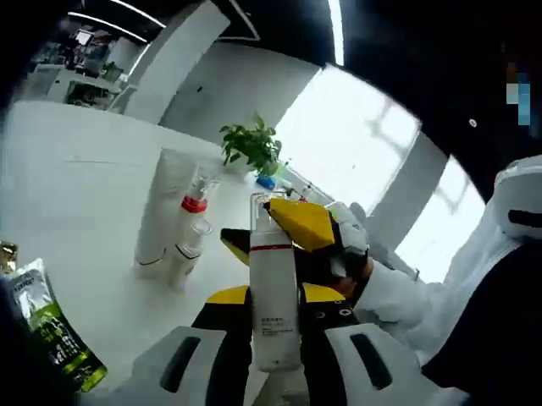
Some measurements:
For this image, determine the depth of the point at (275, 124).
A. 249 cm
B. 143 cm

A

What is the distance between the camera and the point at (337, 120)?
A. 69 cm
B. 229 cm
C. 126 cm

B

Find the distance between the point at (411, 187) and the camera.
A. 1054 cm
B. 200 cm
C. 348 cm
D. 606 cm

B

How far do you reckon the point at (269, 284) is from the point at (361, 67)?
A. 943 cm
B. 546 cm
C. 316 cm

C

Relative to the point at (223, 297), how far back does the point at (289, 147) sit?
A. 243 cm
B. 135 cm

A

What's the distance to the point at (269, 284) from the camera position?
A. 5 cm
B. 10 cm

B

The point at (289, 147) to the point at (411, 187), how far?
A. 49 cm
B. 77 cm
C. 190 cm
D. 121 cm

C

